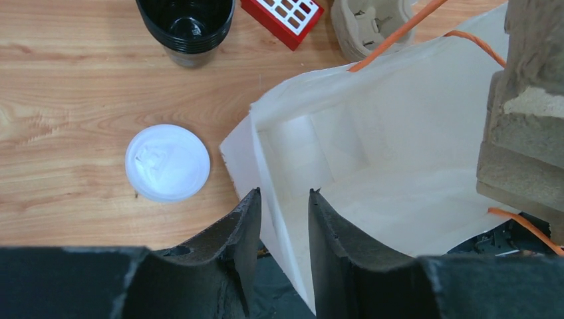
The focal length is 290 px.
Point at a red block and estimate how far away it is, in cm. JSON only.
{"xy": [288, 16], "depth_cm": 38.7}
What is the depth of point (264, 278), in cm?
40.5
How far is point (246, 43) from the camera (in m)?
0.403
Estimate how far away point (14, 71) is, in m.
0.326
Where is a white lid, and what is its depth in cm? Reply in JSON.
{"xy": [167, 156], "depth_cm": 33.7}
